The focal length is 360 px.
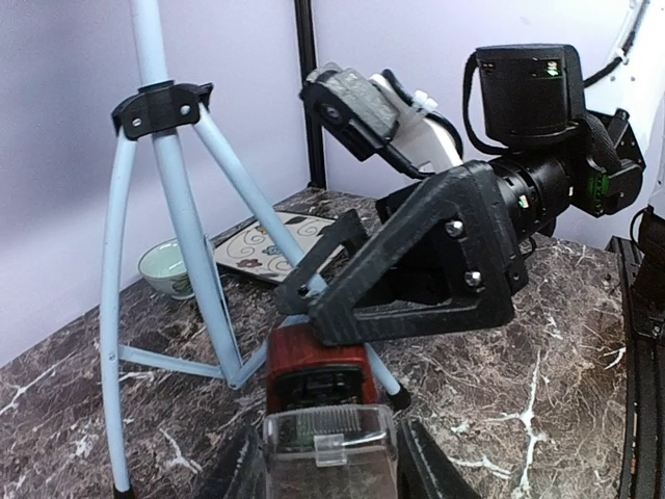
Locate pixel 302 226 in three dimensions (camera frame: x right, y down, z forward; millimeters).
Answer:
(-39, -45, 662)

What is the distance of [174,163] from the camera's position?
0.709ft

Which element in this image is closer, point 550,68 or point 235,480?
point 235,480

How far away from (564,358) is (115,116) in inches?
18.69

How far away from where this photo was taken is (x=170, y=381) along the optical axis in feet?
1.190

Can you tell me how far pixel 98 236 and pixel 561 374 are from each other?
0.677 metres

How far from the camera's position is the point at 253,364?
296 millimetres

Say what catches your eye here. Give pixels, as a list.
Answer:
- clear cover (329,442)

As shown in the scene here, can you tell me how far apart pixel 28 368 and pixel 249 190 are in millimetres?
452

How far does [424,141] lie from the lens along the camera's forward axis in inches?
6.88

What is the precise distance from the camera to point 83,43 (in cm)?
39.6

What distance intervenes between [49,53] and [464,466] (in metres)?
0.622

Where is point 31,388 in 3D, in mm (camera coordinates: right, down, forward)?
(-387, 182, 337)

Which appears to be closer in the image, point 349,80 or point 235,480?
point 235,480

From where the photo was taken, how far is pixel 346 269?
0.131 m

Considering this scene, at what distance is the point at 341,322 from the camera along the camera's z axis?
0.127 m

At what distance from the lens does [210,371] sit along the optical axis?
12.30 inches

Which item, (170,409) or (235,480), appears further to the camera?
(170,409)
